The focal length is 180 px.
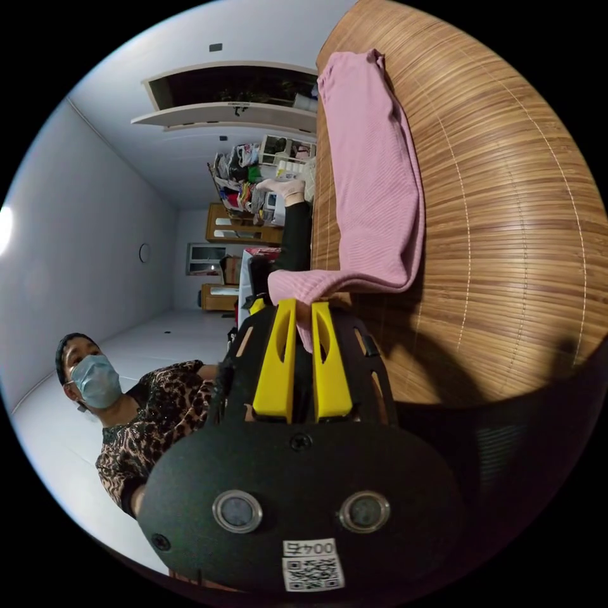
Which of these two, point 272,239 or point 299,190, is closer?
point 299,190

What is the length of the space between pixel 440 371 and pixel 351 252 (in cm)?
23.7

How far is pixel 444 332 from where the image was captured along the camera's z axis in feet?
0.518

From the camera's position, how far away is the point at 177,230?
3.830 metres

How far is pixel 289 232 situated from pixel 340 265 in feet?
1.363

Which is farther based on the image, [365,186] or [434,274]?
[365,186]

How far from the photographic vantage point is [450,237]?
0.470ft

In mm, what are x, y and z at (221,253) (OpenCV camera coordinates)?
(-2267, -1506, 4289)

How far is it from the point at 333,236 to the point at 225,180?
2.704m

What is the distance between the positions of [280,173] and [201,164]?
152.4 cm

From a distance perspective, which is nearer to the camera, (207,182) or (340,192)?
(340,192)

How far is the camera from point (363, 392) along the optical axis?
0.066 m

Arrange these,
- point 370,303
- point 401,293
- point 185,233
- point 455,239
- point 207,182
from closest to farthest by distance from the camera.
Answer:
point 455,239 < point 401,293 < point 370,303 < point 207,182 < point 185,233

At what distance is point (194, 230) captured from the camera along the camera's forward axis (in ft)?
12.971

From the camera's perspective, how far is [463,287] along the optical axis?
135 mm

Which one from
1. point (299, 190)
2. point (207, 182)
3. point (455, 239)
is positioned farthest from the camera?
point (207, 182)

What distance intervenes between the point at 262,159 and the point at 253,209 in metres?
0.745

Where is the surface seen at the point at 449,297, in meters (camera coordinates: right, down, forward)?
(0.152, -0.013, 0.152)

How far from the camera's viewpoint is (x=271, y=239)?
167.71 inches

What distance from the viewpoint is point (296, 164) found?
1.863 metres

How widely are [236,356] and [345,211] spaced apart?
345 mm

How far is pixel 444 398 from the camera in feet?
0.483

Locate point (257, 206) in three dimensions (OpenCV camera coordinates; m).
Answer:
(-0.708, -1.482, 2.266)
